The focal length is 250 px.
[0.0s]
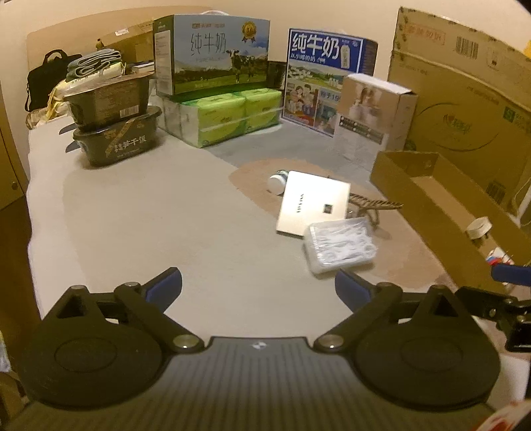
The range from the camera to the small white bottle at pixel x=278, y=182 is 38 centimeters.
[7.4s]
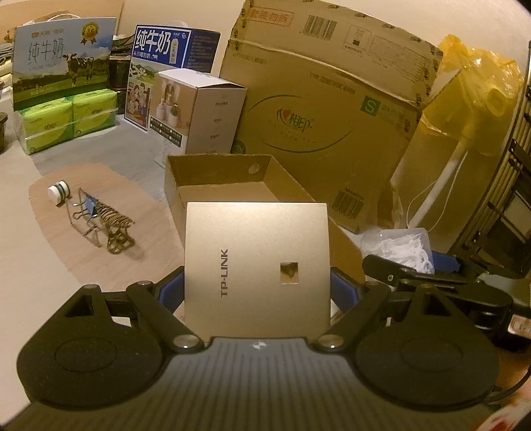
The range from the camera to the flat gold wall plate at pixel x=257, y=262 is 13 centimeters.
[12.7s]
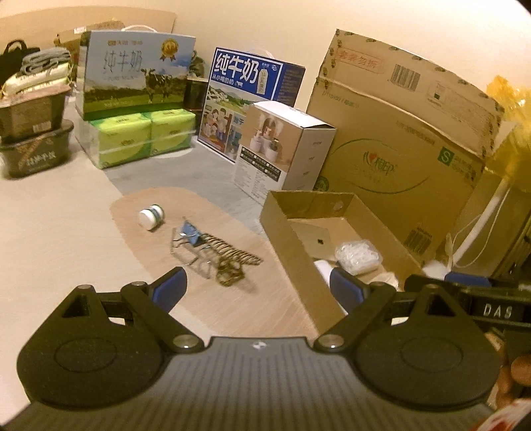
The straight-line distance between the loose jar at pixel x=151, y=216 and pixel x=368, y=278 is 37 centimeters.
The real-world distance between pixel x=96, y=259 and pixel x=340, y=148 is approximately 49 centimeters.
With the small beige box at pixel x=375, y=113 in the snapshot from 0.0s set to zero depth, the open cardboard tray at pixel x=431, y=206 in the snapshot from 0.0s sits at -12 centimeters.
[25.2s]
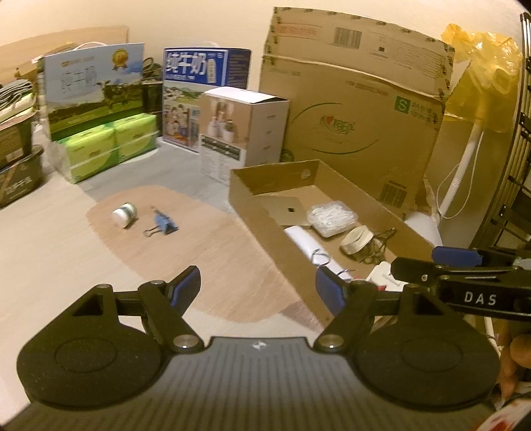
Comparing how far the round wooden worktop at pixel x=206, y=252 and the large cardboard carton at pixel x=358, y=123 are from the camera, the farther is the large cardboard carton.
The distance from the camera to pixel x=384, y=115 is 41 centimeters.
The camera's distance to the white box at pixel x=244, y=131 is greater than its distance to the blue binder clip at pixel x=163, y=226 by 6 centimeters.
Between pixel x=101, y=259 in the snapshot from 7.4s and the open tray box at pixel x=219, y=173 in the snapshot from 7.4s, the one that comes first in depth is pixel x=101, y=259 in the snapshot from 7.4s.
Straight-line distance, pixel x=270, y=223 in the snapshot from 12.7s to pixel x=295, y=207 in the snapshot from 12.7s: 8 centimeters.
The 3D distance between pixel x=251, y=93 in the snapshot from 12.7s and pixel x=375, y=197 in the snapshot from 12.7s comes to 36 centimeters.
